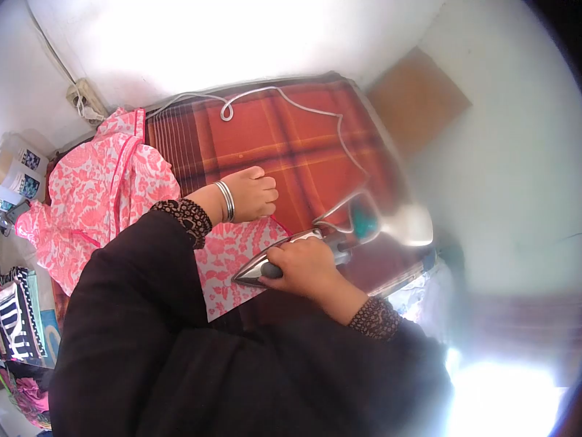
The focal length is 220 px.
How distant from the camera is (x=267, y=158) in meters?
0.51

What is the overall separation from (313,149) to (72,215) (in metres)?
0.61

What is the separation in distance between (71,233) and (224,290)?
42.1 centimetres

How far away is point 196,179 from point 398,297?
79.1cm

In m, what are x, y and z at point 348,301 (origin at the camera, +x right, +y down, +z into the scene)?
(0.091, 0.125, 0.321)

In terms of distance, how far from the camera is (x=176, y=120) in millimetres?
483

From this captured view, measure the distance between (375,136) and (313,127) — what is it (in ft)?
0.63

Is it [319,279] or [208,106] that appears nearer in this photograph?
[319,279]

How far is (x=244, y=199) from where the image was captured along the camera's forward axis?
0.36 meters

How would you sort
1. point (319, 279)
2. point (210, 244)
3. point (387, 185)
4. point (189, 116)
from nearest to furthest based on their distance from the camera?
1. point (319, 279)
2. point (210, 244)
3. point (189, 116)
4. point (387, 185)

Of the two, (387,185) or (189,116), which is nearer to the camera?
(189,116)

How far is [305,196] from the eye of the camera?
19.71 inches

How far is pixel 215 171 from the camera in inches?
18.72

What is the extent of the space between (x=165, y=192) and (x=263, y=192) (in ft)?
0.68

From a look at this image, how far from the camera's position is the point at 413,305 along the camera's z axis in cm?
75.4

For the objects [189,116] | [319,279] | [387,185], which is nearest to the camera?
[319,279]

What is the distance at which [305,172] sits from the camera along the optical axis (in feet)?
1.69

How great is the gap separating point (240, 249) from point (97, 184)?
1.186ft

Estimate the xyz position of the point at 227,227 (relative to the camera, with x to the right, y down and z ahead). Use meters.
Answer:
(-0.131, 0.019, 0.449)

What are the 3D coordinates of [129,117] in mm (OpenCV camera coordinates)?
(-400, -268, 417)

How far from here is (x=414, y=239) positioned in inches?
18.55

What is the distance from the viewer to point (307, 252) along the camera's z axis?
13.15 inches
